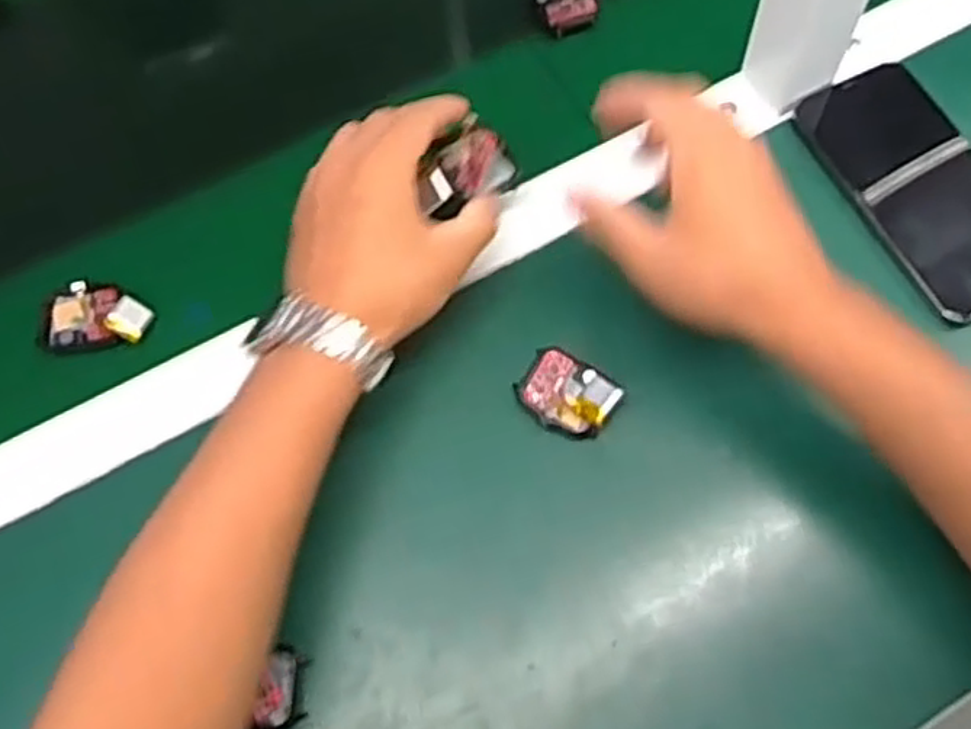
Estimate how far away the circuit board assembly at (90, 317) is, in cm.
49.3
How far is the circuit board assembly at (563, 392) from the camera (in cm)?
46.4
